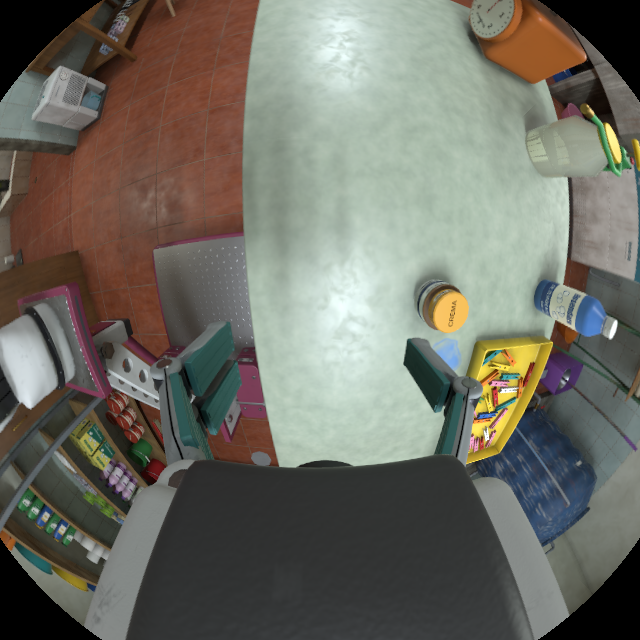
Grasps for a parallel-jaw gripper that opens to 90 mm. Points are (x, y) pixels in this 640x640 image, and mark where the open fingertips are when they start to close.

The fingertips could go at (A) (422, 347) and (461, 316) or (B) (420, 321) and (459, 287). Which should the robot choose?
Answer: B

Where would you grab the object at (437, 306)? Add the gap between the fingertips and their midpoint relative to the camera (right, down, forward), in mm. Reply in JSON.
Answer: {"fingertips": [[424, 329], [455, 280]], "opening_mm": 90, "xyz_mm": [182, -22, 320]}

